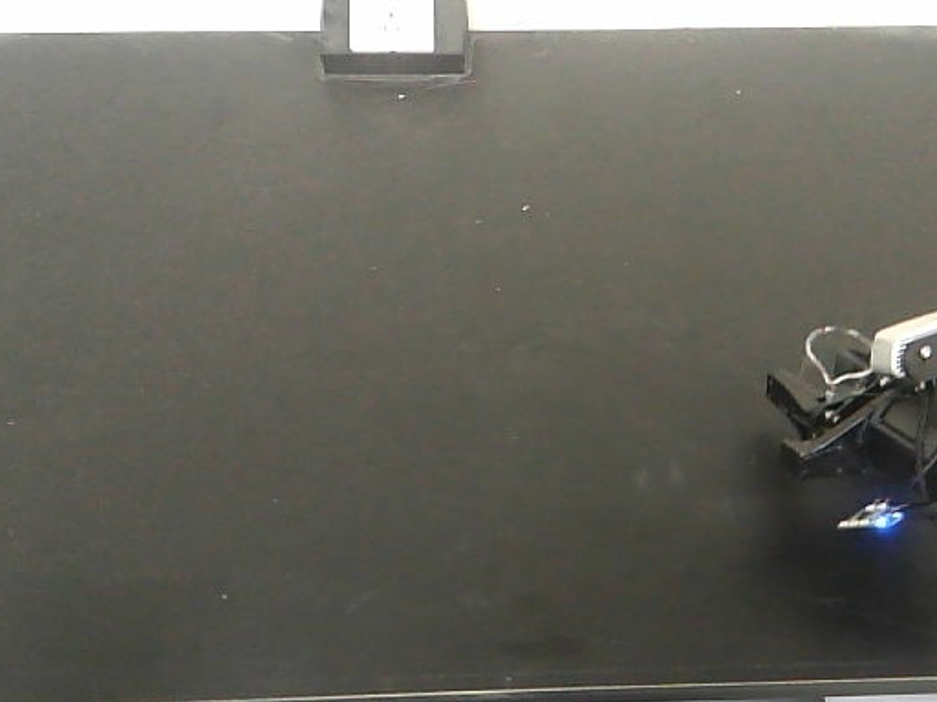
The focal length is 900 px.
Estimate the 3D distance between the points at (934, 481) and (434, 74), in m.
0.667
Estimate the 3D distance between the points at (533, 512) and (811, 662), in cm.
19.7
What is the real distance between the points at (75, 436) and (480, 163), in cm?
42.2
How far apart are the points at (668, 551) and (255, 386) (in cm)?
32.7
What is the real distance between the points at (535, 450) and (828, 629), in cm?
22.6
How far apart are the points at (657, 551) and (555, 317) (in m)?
0.226
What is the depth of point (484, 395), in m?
0.669
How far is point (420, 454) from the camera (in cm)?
63.0
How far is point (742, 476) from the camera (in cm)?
61.9
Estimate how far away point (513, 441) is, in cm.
64.3
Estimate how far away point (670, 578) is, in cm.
57.2
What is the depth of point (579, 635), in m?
0.547
